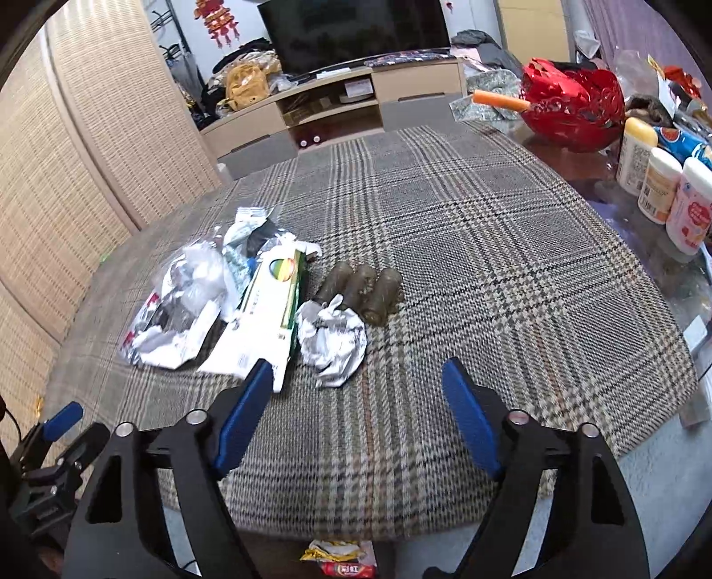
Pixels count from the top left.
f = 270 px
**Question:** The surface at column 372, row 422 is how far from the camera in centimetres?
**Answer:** 14.7 centimetres

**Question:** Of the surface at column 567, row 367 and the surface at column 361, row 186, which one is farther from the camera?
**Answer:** the surface at column 361, row 186

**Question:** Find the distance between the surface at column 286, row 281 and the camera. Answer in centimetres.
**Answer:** 20.1 centimetres

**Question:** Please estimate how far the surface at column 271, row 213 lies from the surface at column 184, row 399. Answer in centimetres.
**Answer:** 25.2 centimetres

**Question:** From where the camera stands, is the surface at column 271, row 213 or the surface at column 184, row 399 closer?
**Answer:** the surface at column 184, row 399

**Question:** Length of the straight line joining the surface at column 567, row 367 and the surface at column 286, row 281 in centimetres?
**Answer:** 20.5 centimetres

